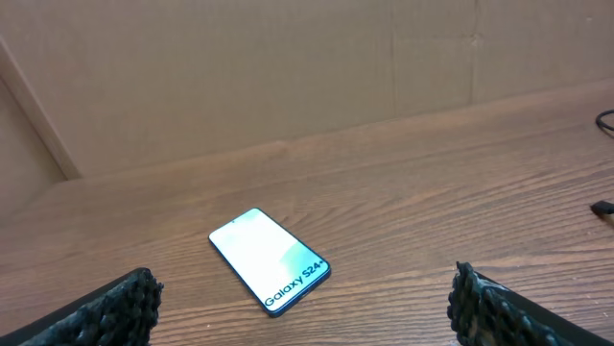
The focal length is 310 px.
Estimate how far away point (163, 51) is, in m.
0.55
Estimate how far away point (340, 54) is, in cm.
55.9
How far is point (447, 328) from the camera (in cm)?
24.2
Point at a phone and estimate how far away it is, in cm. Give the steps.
Pixel: (280, 268)
Endpoints: (240, 278), (293, 236)
Span in the image = √((293 - 240)² + (278 - 236)²) = 68 px
Real span ≈ 7.2 cm
Depth = focal length × real span / span in the image = 310 × 7.2 / 68 = 32.8 cm
